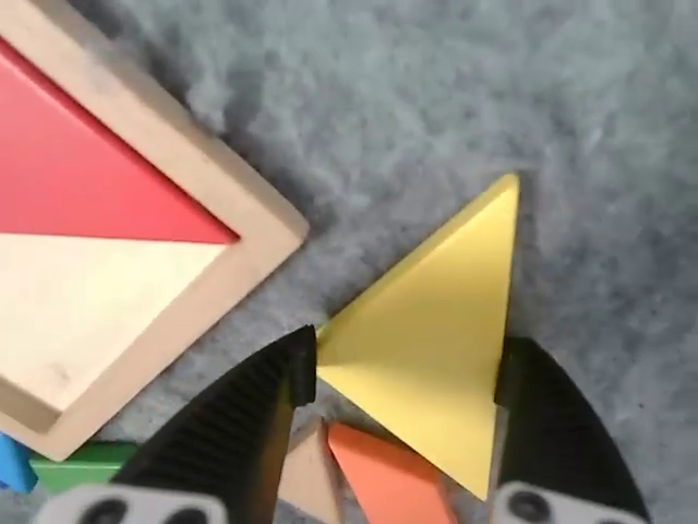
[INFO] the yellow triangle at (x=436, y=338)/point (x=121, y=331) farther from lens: Point (x=121, y=331).
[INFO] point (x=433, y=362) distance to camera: 0.113 meters.
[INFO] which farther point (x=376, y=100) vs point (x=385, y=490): Point (x=385, y=490).
